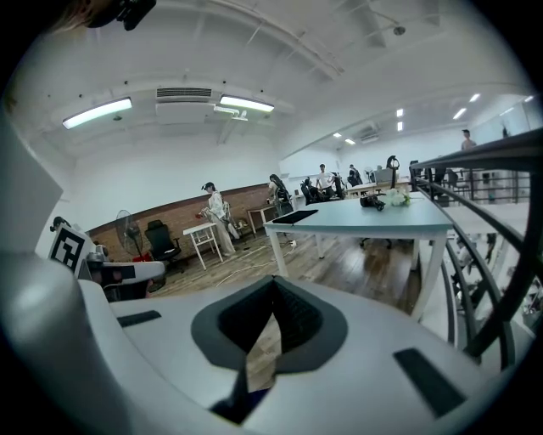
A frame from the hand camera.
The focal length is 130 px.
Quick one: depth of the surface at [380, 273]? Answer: ~0.99 m
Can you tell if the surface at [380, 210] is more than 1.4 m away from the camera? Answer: no
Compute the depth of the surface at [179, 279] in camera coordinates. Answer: ~1.82 m
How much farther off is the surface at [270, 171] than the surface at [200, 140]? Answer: ~1.19 m
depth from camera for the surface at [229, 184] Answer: ~3.31 m
